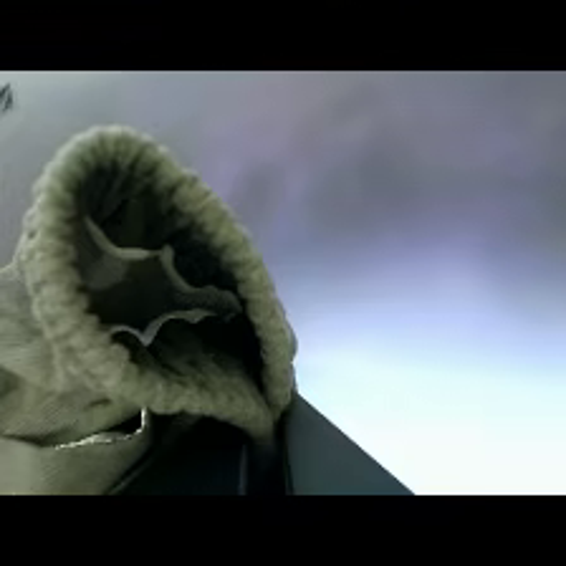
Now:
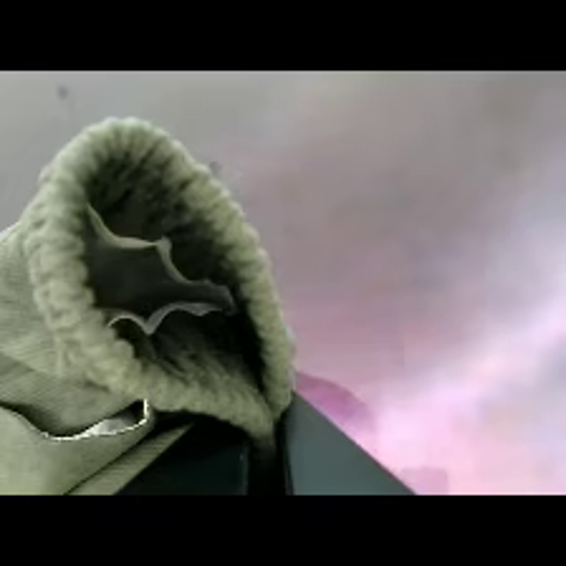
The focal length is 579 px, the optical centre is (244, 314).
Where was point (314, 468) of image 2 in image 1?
moved
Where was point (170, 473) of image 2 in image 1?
on the gripper
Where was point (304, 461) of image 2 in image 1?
moved
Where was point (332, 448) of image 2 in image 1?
on the gripper
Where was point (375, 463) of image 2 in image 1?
on the gripper
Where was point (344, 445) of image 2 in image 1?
on the gripper
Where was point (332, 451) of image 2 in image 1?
on the gripper
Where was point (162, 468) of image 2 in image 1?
on the gripper
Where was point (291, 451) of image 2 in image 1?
on the gripper
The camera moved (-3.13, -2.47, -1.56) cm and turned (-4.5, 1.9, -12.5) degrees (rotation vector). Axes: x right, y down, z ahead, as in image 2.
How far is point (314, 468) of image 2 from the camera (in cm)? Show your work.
Same point in image 1: it moved, so can't triangulate
Depth by eye ≈ 11.1 cm
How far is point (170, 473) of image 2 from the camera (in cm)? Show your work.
Same point in image 1: it moves with the camera, so can't triangulate
Depth by eye ≈ 10.6 cm
